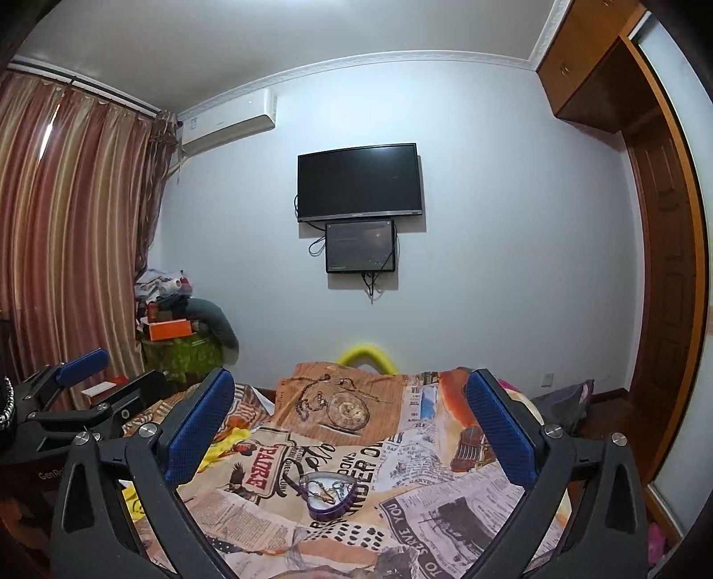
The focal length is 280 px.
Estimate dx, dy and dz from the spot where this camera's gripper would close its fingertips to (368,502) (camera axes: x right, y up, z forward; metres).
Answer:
(0.035, -0.319, 0.245)

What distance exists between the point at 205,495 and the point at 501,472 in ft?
1.833

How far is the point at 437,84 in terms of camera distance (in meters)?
1.380

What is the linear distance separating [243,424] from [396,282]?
43.22 inches

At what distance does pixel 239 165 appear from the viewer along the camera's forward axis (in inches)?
68.67

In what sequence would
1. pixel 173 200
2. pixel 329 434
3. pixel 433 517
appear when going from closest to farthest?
pixel 433 517 → pixel 329 434 → pixel 173 200

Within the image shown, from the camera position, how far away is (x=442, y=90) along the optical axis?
4.525ft

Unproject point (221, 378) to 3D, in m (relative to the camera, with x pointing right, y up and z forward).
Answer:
(-0.054, -0.036, 0.106)

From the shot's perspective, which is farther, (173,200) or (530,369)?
(173,200)

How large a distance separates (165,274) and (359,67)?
7.018ft

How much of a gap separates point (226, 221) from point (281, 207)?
0.455 m

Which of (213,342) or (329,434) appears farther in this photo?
(213,342)

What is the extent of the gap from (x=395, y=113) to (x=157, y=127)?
1963mm

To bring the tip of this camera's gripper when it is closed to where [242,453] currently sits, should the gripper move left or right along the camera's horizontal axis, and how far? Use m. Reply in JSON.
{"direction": "left", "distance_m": 0.225}

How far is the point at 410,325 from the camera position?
1.575 metres

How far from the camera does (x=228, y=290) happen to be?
5.994 feet

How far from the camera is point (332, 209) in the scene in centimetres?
154.6

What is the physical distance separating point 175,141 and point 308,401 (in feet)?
7.950

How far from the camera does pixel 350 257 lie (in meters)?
1.542

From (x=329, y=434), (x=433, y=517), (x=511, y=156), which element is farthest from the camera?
(x=511, y=156)

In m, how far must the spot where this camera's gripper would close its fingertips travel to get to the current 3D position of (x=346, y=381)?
0.788

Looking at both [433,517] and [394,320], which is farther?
[394,320]

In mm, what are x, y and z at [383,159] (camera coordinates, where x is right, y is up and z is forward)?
(205, 787, 1458)

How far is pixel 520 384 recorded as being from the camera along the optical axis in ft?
4.744

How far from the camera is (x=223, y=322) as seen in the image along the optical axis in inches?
66.54

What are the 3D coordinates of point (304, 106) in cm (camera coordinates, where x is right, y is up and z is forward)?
(-30.4, 132.6, 159.4)

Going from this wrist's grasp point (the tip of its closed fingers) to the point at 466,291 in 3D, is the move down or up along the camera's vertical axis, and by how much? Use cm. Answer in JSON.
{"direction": "up", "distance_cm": 5.8}
